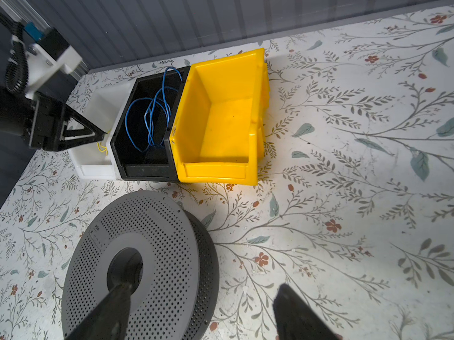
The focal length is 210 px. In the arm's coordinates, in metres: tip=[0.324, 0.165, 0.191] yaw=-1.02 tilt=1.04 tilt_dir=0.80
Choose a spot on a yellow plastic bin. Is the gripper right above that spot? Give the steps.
Yellow plastic bin: at (218, 130)
Going straight down, the gripper lands at: (260, 301)
Offset right in the picture ≈ -0.036 m
Offset up in the picture ≈ 0.247 m
Picture right, in the arm's axes = (cos(yaw), sin(yaw)) = (cos(-1.02), sin(-1.02)) = (0.523, -0.852)
Picture up, in the arm's axes = (-sin(yaw), cos(yaw)) = (0.852, 0.523)
Move = offset right · picture right + offset up · picture up = -0.036 · (0.523, -0.852) + 0.247 · (0.852, 0.523) = (0.192, 0.160) m
Target = tip + move = (0.324, 0.165) + (0.192, 0.160) = (0.516, 0.325) m
Distance to move = √(0.192² + 0.160²) = 0.250 m
Lined up (within 0.02 m)? 0.250 ≥ 0.02, so no
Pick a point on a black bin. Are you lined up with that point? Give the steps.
Black bin: at (150, 165)
Going straight down, the gripper lands at: (260, 301)
Offset right in the picture ≈ -0.142 m
Offset up in the picture ≈ 0.182 m
Picture right, in the arm's axes = (cos(yaw), sin(yaw)) = (cos(-1.02), sin(-1.02)) = (0.523, -0.852)
Picture up, in the arm's axes = (-sin(yaw), cos(yaw)) = (0.852, 0.523)
Move = offset right · picture right + offset up · picture up = -0.142 · (0.523, -0.852) + 0.182 · (0.852, 0.523) = (0.081, 0.216) m
Target = tip + move = (0.324, 0.165) + (0.081, 0.216) = (0.405, 0.381) m
Distance to move = √(0.081² + 0.216²) = 0.231 m
Lined up (within 0.02 m)? 0.231 ≥ 0.02, so no
